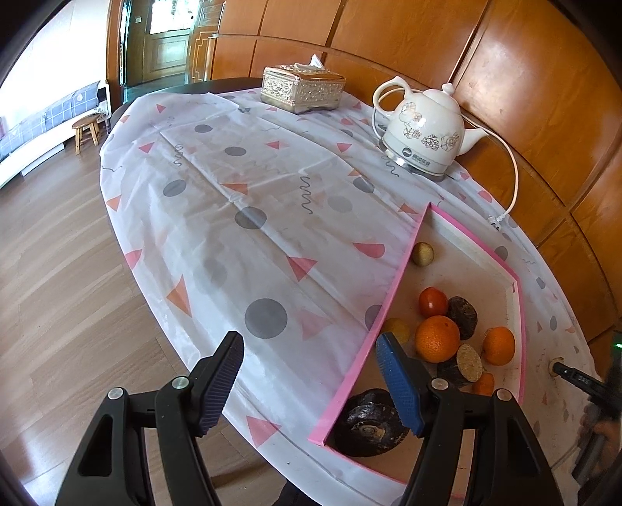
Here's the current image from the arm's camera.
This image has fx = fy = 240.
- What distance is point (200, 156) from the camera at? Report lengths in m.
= 0.267
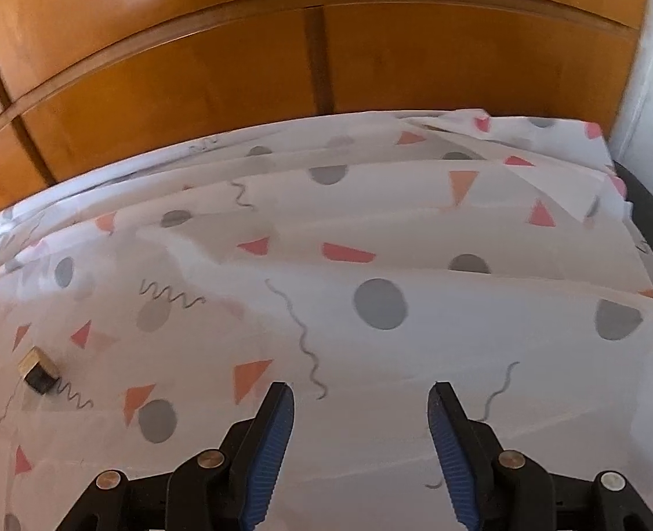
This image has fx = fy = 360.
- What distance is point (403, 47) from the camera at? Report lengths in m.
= 0.302
